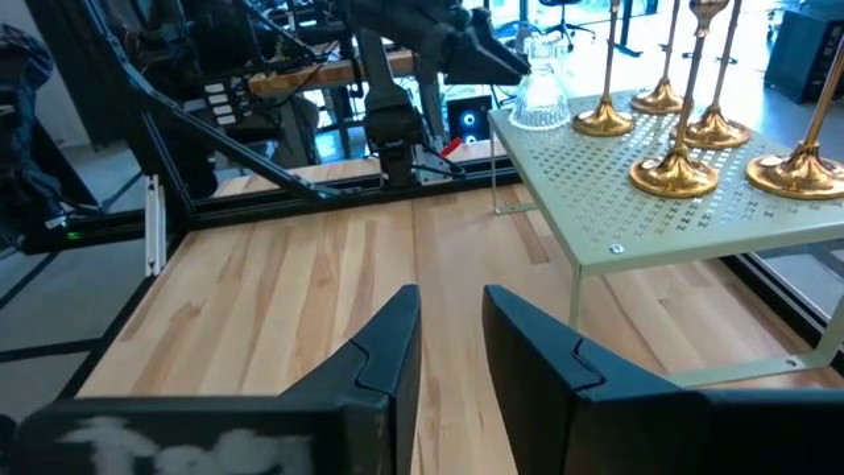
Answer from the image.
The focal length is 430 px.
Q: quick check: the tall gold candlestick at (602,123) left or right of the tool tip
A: right
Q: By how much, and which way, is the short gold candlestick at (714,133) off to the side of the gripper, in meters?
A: 0.264 m right
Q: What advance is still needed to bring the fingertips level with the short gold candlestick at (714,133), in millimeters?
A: about 308 mm
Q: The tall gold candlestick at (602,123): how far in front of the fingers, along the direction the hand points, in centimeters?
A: about 37.5 cm
